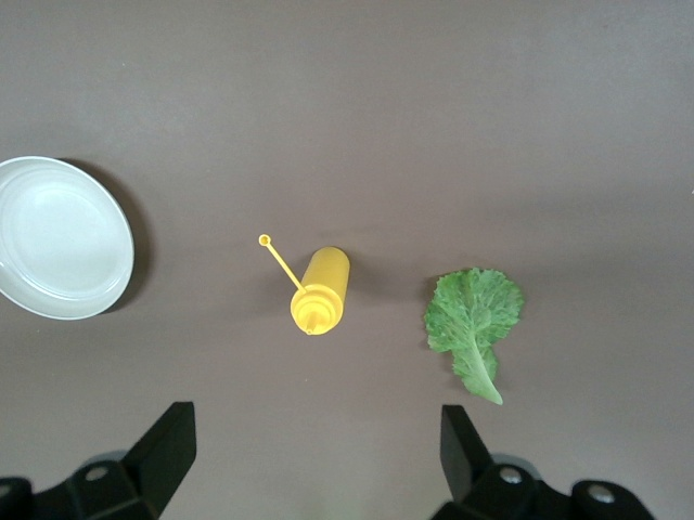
Depth of the spot at 368,491 from the viewer? Roughly is fine. Write numbers in words. Sixty centimetres.
Estimate, in the real 3D scene, the distance from the spot at 463,186 to the spot at 670,183. Roughly is fine. Write numbers in words. Twenty-three centimetres.
Not the pixel distance, the real one: how far is the spot at 390,442 from the spot at 368,491? Roughly is fine. Write numbers in words. Nine centimetres.
Work out how far the spot at 463,186 is from the camera's viewpoint. Roughly is fine. Write numbers in words. Forty-seven centimetres.
Find the depth of the spot at 670,183. Roughly is fine. Write numbers in words. Forty-six centimetres.
